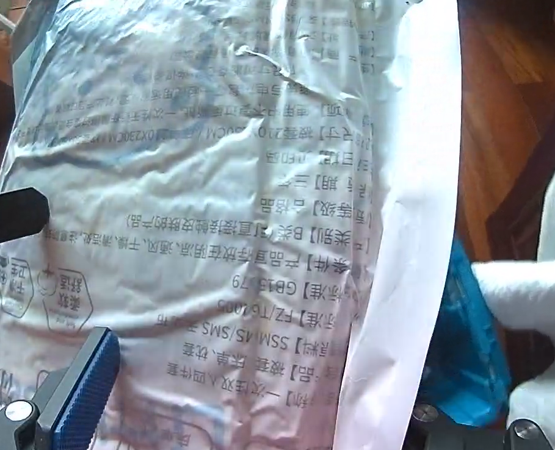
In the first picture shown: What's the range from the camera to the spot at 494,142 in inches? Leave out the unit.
27.6
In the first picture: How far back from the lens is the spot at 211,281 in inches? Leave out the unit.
3.8
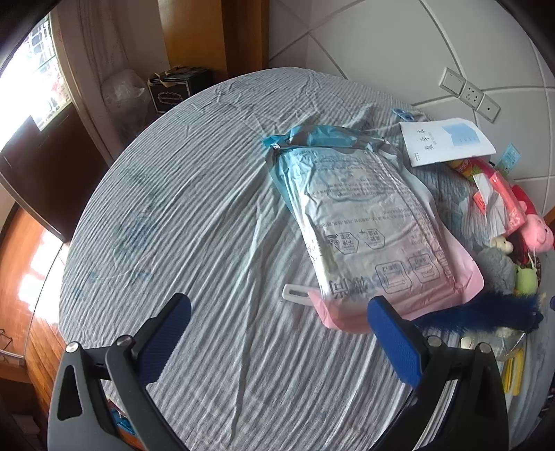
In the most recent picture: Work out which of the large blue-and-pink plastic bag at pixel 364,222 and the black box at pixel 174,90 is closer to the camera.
large blue-and-pink plastic bag
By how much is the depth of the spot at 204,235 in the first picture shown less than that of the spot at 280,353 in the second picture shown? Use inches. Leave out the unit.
3.5
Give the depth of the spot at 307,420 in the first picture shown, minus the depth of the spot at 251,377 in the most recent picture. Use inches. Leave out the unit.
-3.7
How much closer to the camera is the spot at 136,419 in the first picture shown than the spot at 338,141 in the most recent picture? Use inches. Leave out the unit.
8.7
